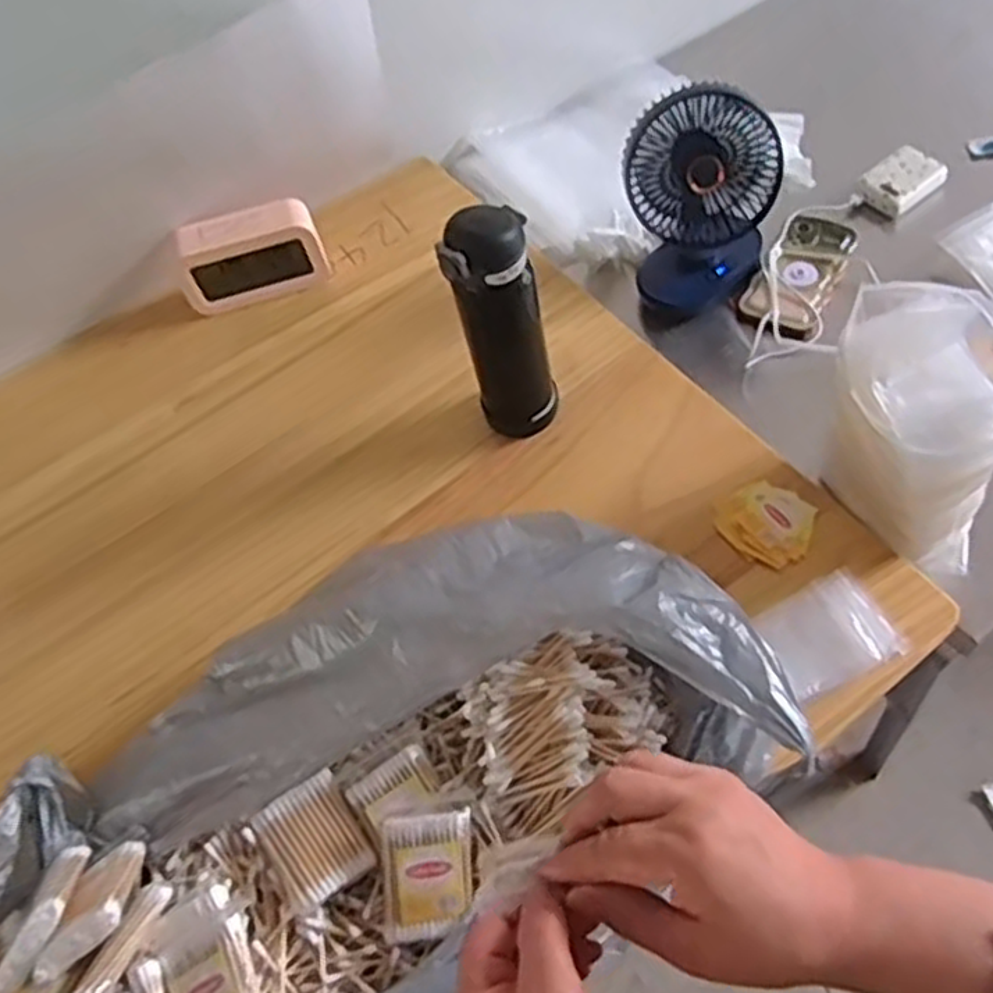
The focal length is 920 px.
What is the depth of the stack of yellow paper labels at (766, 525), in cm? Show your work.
Opposite edges: (719, 506), (809, 546)
Actual span ≈ 8.1 cm
Span in pixels = √((809 - 719)² + (546 - 506)²) = 98 px
Distance = focal length × actual span / span in pixels = 920 × 8.1 / 98 = 76.0 cm
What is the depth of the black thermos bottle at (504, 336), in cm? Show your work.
Opposite edges: (476, 204), (520, 439)
Actual span ≈ 19.3 cm
Span in pixels = √((520 - 476)² + (439 - 204)²) = 239 px
Distance = focal length × actual span / span in pixels = 920 × 19.3 / 239 = 74.3 cm
